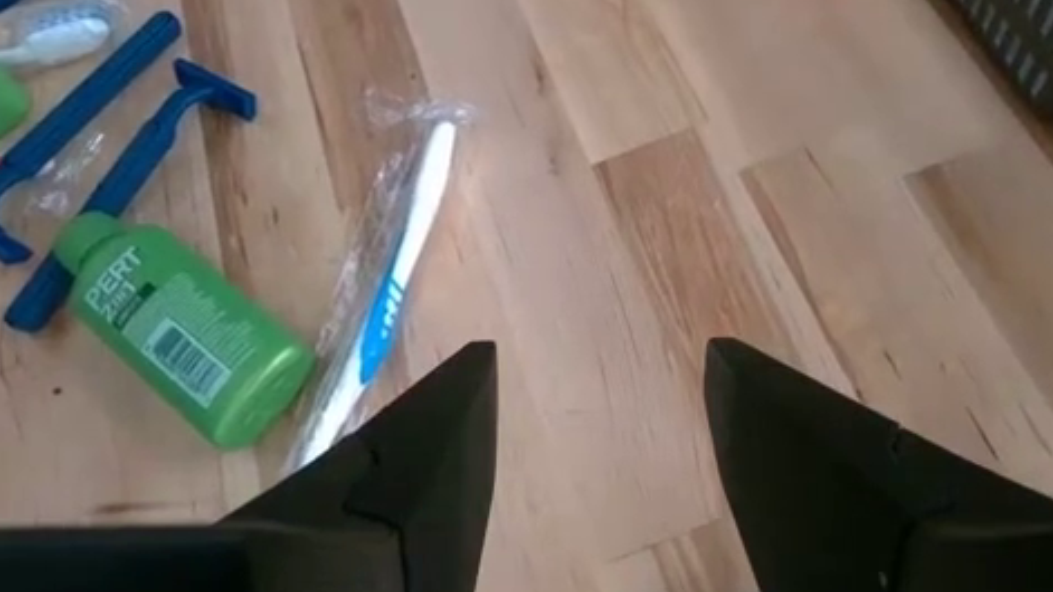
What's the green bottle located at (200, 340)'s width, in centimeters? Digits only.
3.7
